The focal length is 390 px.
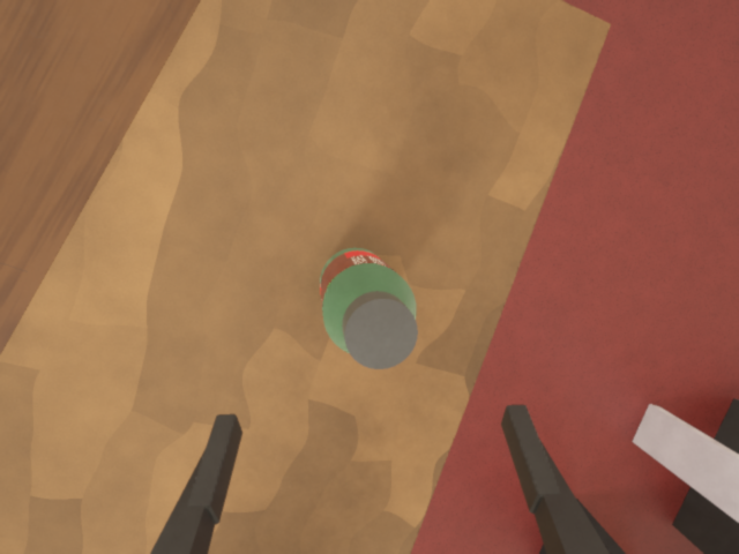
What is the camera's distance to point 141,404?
251 millimetres

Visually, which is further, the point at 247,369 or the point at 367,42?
the point at 247,369

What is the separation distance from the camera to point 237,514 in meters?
0.276

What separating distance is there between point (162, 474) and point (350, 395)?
5.33 inches

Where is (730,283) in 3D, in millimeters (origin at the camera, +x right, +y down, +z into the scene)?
(1210, 21, 1319)

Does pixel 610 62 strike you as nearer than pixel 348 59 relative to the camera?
No

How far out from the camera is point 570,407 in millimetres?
1325

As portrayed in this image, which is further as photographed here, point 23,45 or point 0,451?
point 0,451

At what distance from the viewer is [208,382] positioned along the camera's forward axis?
0.255 m

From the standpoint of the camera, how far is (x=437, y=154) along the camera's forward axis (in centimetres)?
24.7

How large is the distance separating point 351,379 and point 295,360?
0.133ft

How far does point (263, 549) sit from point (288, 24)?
1.139ft

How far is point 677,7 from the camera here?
1.109m

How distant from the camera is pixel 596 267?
1.234 m

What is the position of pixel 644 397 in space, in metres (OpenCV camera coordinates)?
(0.953, 0.418, 1.361)

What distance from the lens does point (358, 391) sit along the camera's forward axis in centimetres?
27.1

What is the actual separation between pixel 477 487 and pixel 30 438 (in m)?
1.377
